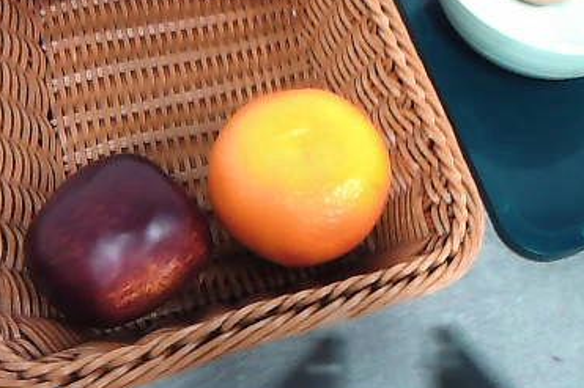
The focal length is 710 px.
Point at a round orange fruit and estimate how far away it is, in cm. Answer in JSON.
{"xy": [298, 162], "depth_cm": 27.9}
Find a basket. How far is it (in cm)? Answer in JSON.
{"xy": [49, 84], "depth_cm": 34.8}
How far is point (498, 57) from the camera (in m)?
0.370
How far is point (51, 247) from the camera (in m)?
0.259
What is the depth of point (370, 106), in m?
0.336
